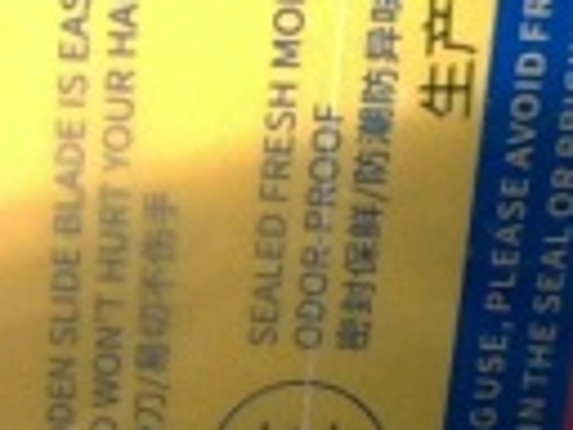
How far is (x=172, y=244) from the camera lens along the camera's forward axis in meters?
0.07

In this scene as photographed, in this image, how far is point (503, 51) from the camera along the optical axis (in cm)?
7.0

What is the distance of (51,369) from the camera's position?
0.07 m

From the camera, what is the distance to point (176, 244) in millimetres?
69

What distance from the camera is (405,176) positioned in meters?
0.07

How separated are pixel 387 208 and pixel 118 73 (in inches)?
0.83

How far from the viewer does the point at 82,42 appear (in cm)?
6.5

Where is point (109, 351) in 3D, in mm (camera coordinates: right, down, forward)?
(-13, 10, 70)

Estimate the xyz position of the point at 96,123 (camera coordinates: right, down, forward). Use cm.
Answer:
(-1.3, -0.6, 6.6)

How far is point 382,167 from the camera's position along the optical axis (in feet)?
0.23

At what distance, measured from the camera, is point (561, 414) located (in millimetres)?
77

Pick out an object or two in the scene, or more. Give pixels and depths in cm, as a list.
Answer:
- box (275,167): 6.9 cm
